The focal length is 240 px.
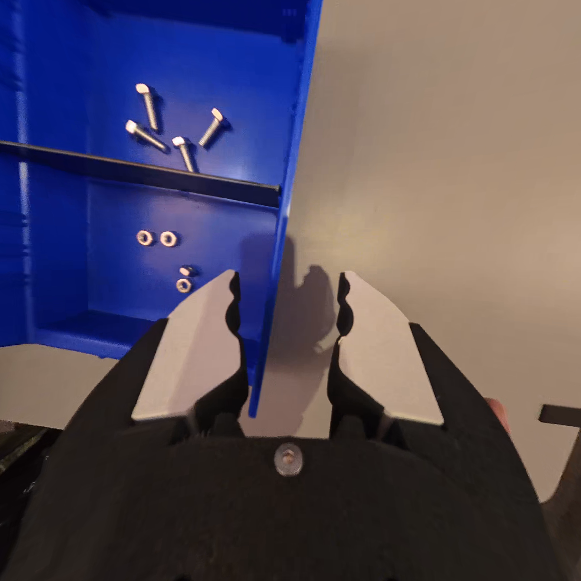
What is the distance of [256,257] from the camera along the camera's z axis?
0.759 feet

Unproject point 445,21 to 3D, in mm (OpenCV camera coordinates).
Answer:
(120, -209, 189)

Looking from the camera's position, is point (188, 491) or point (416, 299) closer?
point (188, 491)

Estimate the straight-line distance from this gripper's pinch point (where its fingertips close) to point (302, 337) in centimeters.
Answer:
11.5

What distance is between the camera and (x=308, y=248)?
0.227m

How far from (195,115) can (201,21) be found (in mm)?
67

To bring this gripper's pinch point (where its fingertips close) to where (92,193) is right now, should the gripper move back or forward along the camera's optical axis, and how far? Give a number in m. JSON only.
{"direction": "forward", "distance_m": 0.086}

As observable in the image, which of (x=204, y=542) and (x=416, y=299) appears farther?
(x=416, y=299)

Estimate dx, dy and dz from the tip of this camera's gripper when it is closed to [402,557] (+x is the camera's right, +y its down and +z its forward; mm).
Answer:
(17, 51, -106)

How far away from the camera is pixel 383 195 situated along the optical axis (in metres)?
0.214

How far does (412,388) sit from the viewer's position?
68 mm

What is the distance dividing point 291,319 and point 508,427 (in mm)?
243

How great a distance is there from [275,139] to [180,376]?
0.693 ft

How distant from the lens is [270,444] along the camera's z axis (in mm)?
51

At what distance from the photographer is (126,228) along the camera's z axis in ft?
0.768

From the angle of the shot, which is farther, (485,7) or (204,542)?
(485,7)

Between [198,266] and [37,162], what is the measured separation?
0.446 ft

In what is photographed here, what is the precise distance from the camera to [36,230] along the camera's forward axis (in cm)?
19.4

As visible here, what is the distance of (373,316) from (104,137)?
10.99 inches

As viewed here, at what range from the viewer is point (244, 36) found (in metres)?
0.199

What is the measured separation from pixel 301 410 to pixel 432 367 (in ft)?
0.700

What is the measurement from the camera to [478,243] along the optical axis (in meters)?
0.215

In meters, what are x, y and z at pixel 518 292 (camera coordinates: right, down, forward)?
(0.206, 0.002, 0.220)

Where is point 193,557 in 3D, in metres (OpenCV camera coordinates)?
(-0.015, 0.041, 0.038)

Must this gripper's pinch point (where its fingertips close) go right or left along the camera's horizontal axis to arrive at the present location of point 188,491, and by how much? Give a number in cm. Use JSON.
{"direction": "left", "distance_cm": 1.9}
